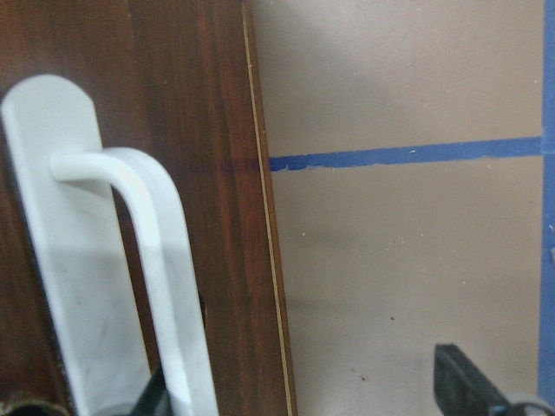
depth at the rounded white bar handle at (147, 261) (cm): 11
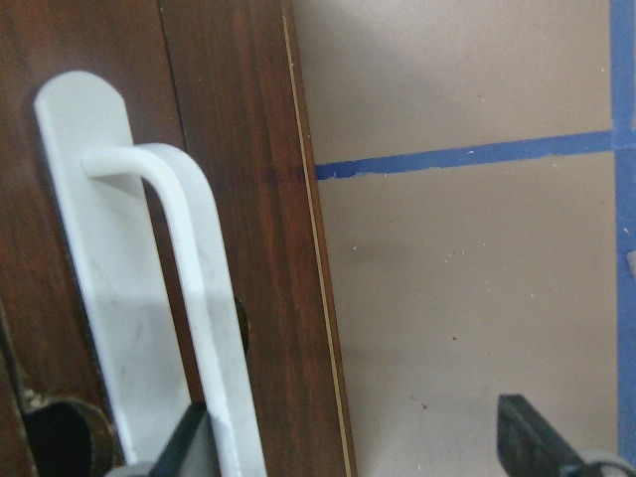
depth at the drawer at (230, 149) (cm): 20
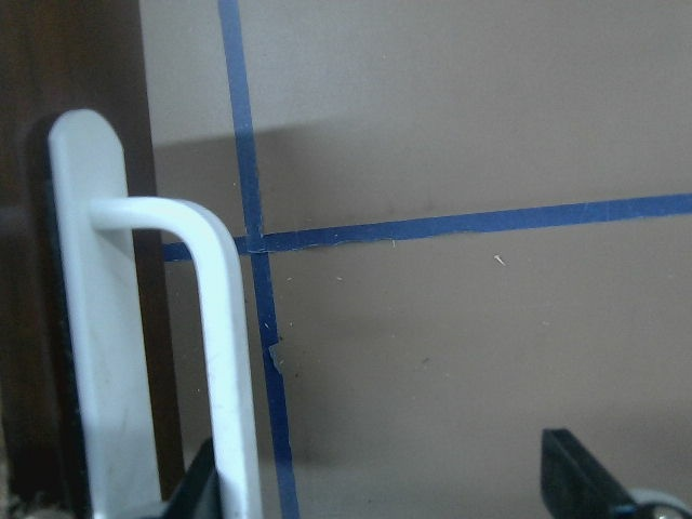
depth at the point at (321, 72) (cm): 25
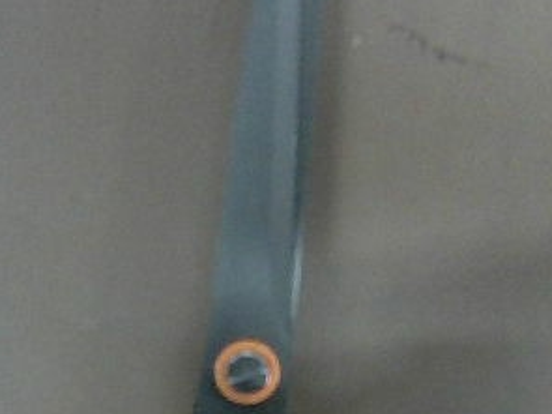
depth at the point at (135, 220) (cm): 15
